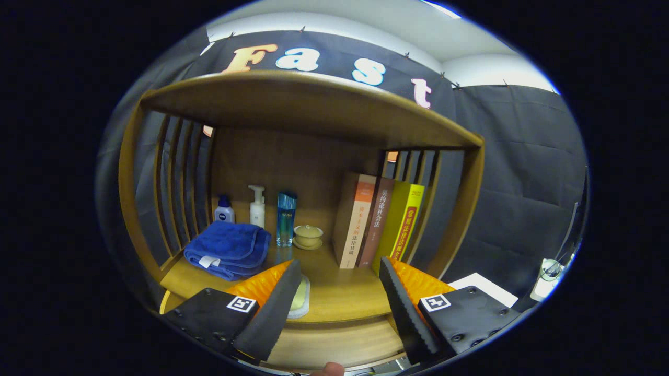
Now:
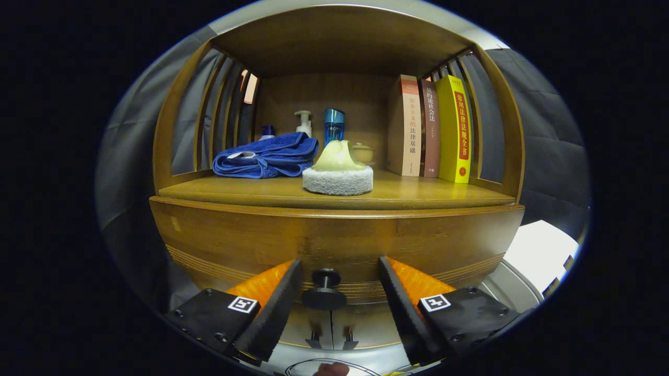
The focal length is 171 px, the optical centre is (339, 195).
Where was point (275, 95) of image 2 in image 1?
[230, 159]
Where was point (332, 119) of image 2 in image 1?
[284, 204]
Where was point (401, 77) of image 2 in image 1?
[359, 178]
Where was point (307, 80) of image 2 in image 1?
[264, 144]
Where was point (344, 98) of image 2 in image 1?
[299, 172]
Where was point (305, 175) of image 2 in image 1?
hidden
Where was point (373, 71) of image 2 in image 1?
[337, 141]
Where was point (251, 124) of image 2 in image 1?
[208, 189]
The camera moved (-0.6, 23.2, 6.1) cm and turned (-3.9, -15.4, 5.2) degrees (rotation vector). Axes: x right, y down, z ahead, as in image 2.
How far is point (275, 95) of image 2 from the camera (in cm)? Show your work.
Match in image 1: (230, 159)
Lens distortion: too large to triangulate
Depth ≈ 43.2 cm
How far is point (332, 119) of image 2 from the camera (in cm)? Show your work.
Match in image 1: (284, 204)
Lens distortion: too large to triangulate
Depth ≈ 40.4 cm
